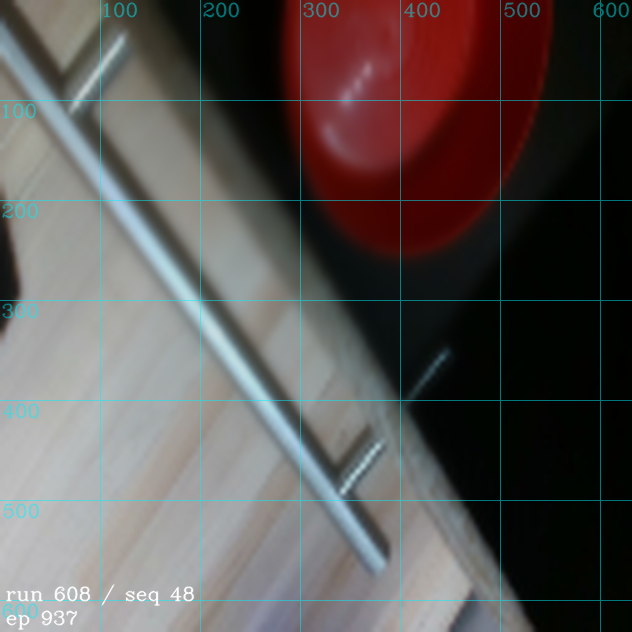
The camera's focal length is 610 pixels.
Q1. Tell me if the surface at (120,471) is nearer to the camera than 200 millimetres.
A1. no

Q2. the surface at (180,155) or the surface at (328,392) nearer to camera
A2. the surface at (180,155)

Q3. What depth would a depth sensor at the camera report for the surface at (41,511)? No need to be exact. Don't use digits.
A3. four hundred sixty-five millimetres

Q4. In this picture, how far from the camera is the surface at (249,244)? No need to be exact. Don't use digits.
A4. four hundred seventy-two millimetres

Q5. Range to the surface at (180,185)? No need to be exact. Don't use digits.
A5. four hundred forty-nine millimetres

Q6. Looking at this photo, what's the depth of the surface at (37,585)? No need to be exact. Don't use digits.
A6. four hundred seventy-five millimetres

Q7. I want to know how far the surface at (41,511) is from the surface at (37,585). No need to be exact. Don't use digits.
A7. forty-seven millimetres

